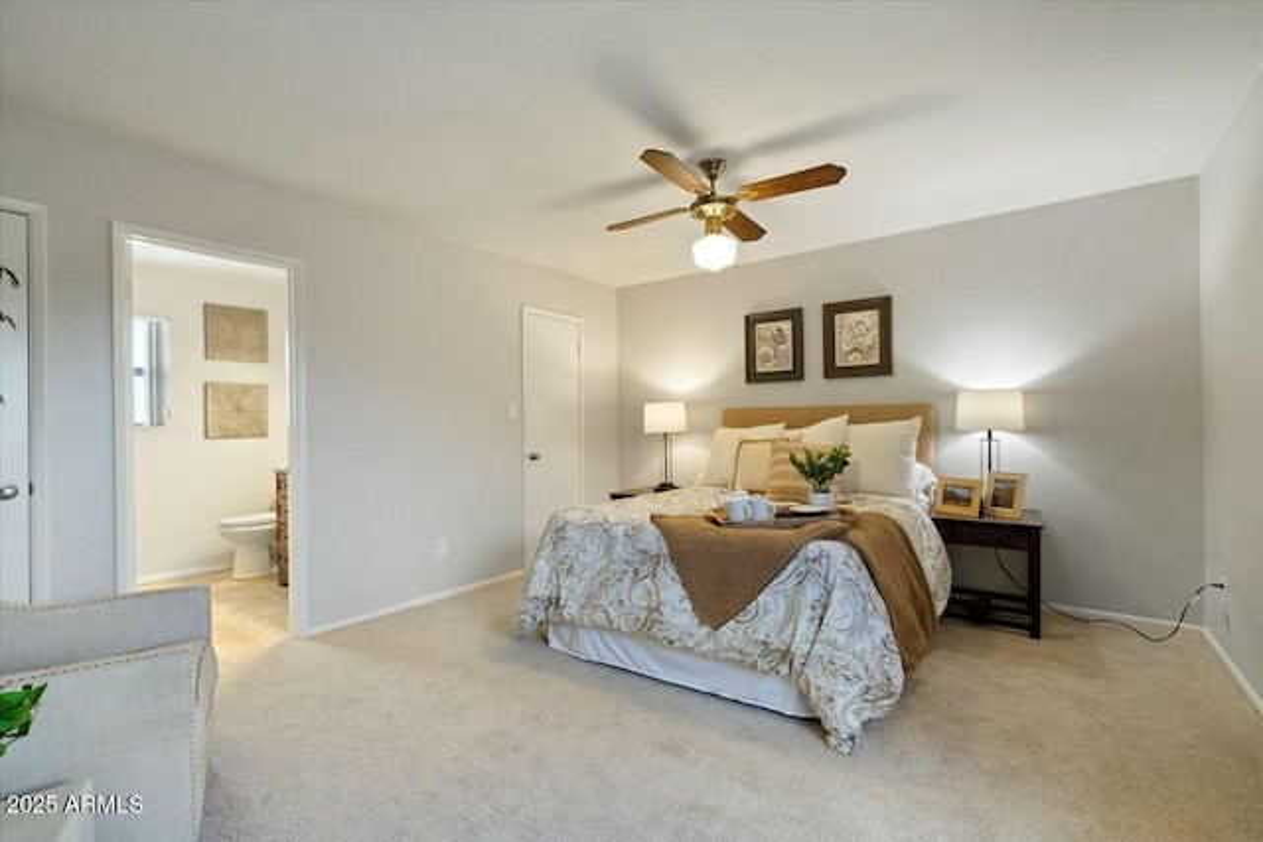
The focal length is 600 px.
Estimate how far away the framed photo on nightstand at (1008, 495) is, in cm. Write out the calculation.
Endpoints: (1004, 471), (1004, 519)
Physical size ≈ 27.2 cm
Size in the image = 519 - 471 = 48 px
Distance from the camera = focal length * physical size / size in the image = 600 * 27.2 / 48 = 340.0 cm
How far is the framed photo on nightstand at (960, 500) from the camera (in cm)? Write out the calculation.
Endpoints: (934, 498), (981, 498)
Physical size ≈ 27.7 cm
Size in the image = 981 - 934 = 47 px
Distance from the camera = focal length * physical size / size in the image = 600 * 27.7 / 47 = 353.6 cm
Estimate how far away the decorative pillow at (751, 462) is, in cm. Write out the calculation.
Endpoints: (757, 438), (748, 492)
Physical size ≈ 35.2 cm
Size in the image = sqrt((757 - 748)^2 + (492 - 438)^2) = 55 px
Distance from the camera = focal length * physical size / size in the image = 600 * 35.2 / 55 = 384.0 cm
